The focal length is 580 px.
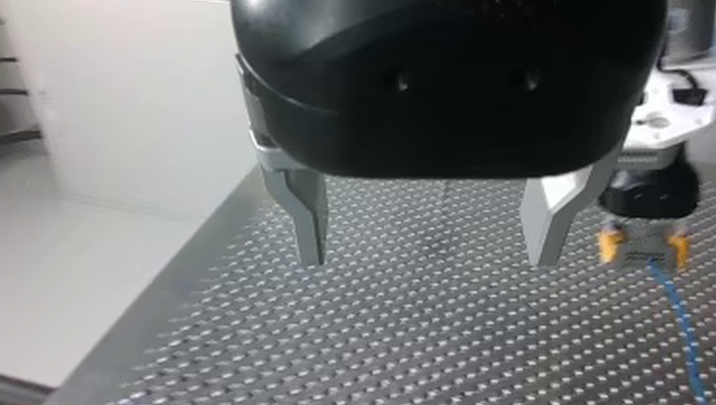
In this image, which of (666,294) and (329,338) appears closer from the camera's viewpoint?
(329,338)

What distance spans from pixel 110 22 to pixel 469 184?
1151 mm

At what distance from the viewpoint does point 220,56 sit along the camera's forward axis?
1.494 meters

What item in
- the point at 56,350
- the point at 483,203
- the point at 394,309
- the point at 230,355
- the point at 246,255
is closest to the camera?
the point at 230,355

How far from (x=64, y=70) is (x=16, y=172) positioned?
63.7 centimetres

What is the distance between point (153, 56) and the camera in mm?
1545

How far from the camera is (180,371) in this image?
0.501 meters

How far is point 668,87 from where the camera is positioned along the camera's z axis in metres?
0.354

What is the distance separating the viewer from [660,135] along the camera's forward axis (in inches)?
13.38

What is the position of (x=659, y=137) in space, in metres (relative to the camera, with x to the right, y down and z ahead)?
(0.177, -0.038, 0.340)

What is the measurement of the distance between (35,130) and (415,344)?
2014 mm

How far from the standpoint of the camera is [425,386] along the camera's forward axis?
1.607 feet

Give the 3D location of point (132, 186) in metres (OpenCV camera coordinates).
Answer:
(-0.688, -0.049, 1.830)

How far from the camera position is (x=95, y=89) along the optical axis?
1658mm

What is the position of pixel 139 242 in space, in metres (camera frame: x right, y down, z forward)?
(-0.647, 0.119, 1.775)

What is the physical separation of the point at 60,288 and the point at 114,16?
2.377 ft

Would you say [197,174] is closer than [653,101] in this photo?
No

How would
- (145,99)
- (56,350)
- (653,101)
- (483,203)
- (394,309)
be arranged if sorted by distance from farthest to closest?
(145,99)
(56,350)
(483,203)
(394,309)
(653,101)

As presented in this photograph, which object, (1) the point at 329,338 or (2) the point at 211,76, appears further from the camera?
(2) the point at 211,76

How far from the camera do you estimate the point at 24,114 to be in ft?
6.869

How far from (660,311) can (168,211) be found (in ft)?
5.092

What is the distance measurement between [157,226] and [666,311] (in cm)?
156.9

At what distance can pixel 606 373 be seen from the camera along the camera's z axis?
19.94 inches
